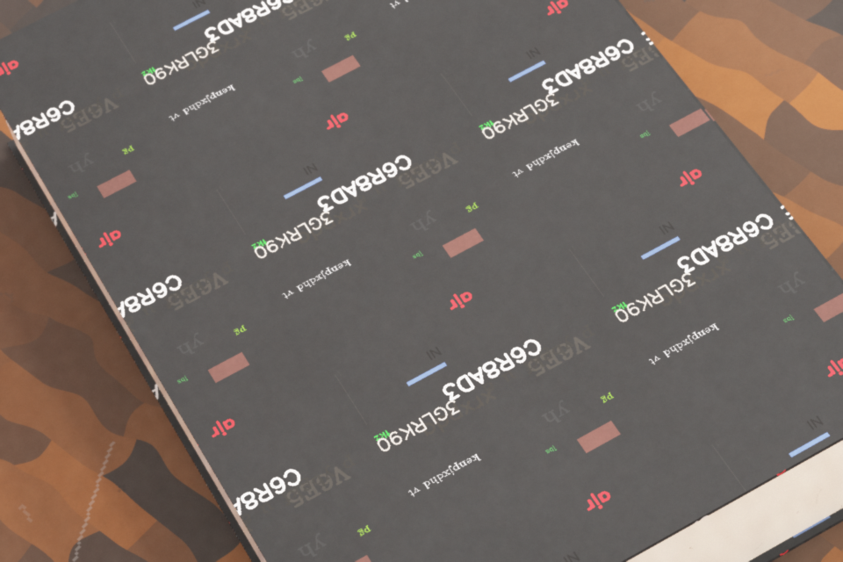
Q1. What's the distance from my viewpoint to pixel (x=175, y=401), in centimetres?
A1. about 51.6 cm

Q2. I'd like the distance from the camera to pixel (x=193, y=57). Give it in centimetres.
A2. about 56.2 cm

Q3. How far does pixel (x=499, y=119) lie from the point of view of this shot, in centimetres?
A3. about 54.2 cm

